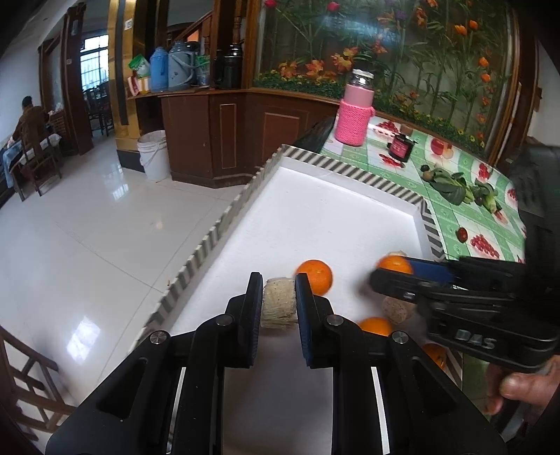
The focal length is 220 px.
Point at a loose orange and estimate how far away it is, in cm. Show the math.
Position in the image: (314, 274)
Endpoints: (303, 261), (330, 289)
Span in pixels = √((330 - 303)² + (289 - 261)²) = 39 px
Real span ≈ 3.0 cm
Depth = focal length × real span / span in pixels = 220 × 3.0 / 39 = 16.9 cm
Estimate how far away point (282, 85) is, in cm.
113.6
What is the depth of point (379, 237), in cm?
23.5
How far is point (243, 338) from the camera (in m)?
0.073
